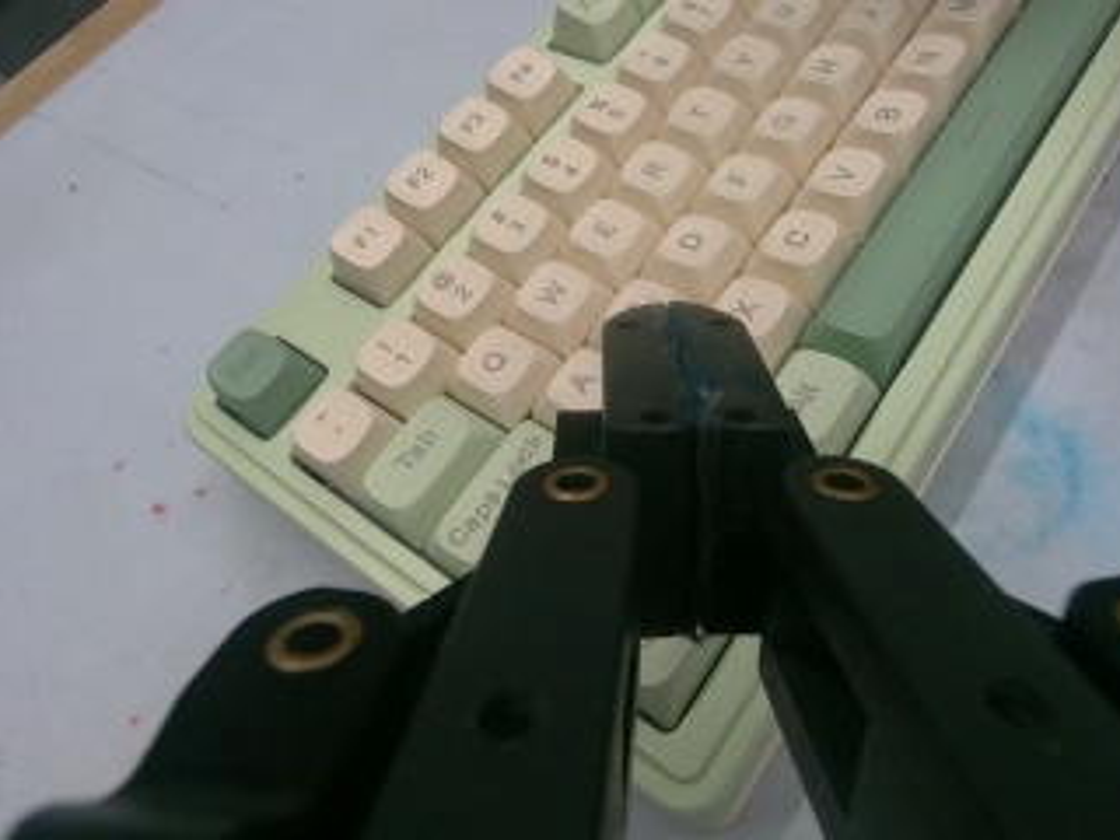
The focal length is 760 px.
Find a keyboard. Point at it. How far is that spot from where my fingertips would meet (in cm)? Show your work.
Where the fingertips would meet: pixel (660, 387), depth ≈ 10.8 cm
Keyboard: pixel (813, 166), depth ≈ 16.4 cm
Ahead = object depth - fingertip depth = 16.4 - 10.8 = 5.6 cm
Right of the fingertips ≈ 3.6 cm
Down from the fingertips ≈ -5.0 cm
Distance = sqrt(ahead^2 + right^2 + down^2) = sqrt(5.6^2 + 3.6^2 + (-5.0)^2) = 8.3 cm
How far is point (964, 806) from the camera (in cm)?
4.7
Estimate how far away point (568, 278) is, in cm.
15.7
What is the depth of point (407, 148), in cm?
24.6
